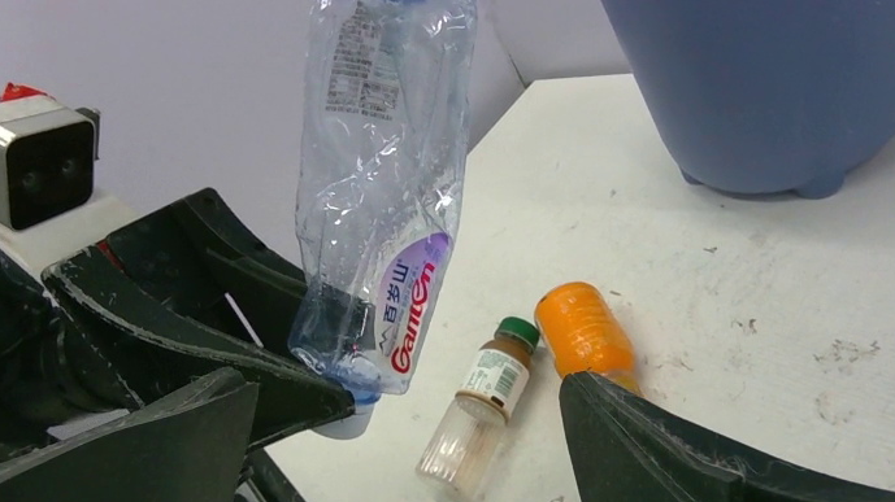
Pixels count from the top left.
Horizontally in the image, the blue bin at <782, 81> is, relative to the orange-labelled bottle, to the right.
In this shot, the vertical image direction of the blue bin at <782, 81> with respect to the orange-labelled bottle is up.
